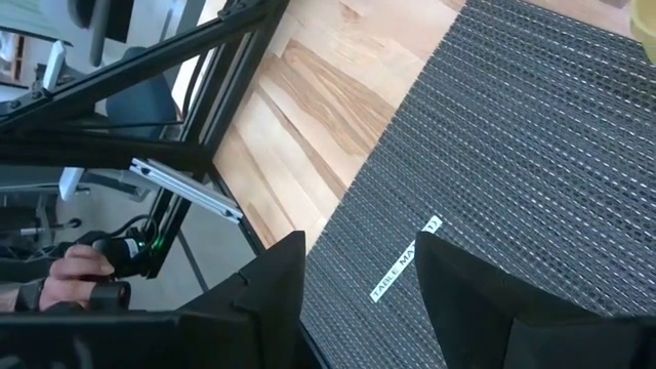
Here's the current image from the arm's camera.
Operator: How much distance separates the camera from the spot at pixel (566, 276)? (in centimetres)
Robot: About 22 centimeters.
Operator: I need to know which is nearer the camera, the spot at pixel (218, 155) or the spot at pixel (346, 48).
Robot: The spot at pixel (346, 48).
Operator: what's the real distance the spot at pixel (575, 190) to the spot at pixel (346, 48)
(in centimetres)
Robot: About 23 centimeters.
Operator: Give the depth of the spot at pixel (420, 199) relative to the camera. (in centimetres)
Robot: About 28 centimeters.
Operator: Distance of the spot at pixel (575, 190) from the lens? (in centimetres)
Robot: About 22 centimeters.
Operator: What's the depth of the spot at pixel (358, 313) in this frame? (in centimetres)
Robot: About 32 centimeters.
